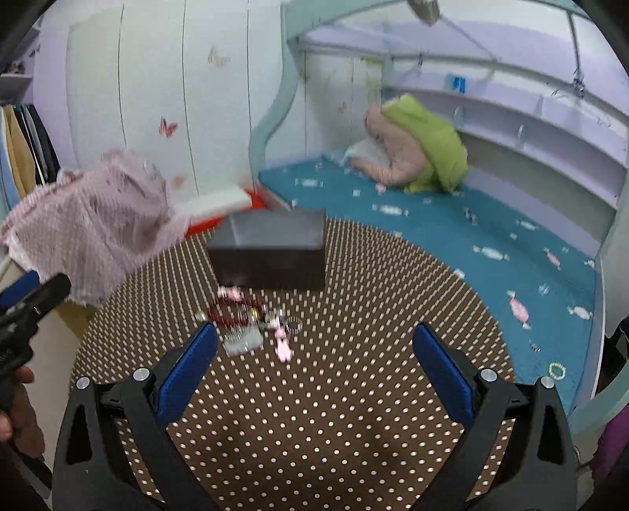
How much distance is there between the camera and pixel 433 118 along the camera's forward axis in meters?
1.120

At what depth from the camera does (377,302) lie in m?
0.283

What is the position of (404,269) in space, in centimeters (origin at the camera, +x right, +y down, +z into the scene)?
(12.8, 1.9, 32.8)

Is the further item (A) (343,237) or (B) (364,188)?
(B) (364,188)

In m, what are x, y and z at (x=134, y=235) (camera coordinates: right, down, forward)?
(-0.761, -0.088, 0.819)

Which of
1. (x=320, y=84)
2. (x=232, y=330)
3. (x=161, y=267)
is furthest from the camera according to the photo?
(x=320, y=84)

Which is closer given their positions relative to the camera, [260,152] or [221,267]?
[221,267]

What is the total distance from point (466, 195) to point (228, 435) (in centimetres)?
156.4

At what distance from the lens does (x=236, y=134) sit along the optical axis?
1.321 metres

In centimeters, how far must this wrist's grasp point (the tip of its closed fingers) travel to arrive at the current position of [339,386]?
11.3

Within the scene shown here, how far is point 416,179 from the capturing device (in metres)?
1.198

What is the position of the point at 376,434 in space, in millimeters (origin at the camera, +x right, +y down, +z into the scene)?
(53, 150, 159)

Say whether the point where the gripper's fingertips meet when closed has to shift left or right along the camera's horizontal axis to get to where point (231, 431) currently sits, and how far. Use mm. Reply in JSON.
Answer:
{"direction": "left", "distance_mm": 73}

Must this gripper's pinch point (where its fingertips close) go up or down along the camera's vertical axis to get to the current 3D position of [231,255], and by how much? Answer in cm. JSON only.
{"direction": "up", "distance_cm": 3.7}

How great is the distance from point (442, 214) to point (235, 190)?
1189 millimetres

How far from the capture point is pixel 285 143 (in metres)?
1.515

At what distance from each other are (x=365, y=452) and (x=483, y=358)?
0.526 feet

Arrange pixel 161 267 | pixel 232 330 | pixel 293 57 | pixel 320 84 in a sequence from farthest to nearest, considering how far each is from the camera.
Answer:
pixel 320 84 > pixel 293 57 > pixel 161 267 > pixel 232 330

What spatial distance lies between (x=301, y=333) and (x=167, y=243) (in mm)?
1113

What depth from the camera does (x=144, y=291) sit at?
0.299m

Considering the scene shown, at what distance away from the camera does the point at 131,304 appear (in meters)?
0.278

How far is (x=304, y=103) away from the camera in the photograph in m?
1.415

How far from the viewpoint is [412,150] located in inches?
44.32

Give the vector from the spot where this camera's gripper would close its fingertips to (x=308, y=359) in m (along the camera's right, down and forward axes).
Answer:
(-0.007, 0.066, 0.097)

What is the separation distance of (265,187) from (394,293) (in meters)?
1.273

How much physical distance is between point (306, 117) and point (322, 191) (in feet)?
2.159
